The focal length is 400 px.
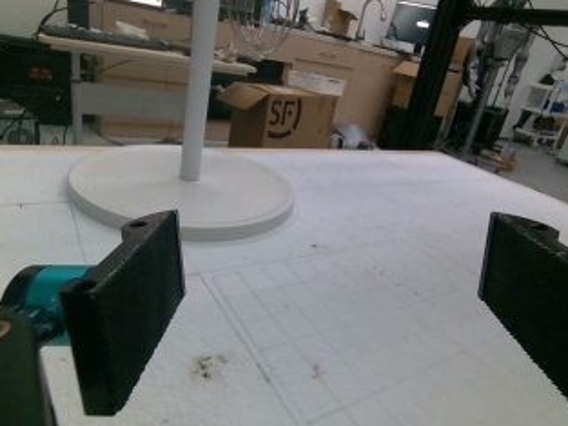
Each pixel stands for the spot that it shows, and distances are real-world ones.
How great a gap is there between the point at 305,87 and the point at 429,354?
2.099 m

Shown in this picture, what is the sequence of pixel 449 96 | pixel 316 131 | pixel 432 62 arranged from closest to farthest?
1. pixel 432 62
2. pixel 316 131
3. pixel 449 96

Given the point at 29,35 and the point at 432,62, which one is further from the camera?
the point at 29,35

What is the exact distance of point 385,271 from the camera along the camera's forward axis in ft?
1.036

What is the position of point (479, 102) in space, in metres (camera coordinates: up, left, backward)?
(1.007, -1.783, -3.523)

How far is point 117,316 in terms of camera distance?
0.069 meters

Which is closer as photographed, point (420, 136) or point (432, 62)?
point (432, 62)

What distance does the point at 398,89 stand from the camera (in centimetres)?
348.8

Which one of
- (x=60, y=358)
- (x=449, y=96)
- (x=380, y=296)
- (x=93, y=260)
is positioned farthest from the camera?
(x=449, y=96)

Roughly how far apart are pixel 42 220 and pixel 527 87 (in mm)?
5355

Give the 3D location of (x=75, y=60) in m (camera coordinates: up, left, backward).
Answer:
(0.687, 0.939, -1.789)

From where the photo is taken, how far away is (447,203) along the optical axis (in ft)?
1.634

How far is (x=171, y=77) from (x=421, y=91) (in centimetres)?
154.7

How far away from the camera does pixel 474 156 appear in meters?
3.710

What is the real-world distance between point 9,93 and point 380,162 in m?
2.679

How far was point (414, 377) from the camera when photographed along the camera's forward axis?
0.706 ft

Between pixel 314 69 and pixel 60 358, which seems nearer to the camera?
pixel 60 358

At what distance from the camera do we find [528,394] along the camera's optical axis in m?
0.219

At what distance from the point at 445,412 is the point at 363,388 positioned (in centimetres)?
4.3

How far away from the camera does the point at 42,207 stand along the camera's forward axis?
1.022 ft

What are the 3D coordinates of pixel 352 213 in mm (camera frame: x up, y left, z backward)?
(0, -73, -413)

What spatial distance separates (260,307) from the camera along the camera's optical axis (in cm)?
24.8

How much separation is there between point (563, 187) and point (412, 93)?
2.778 m
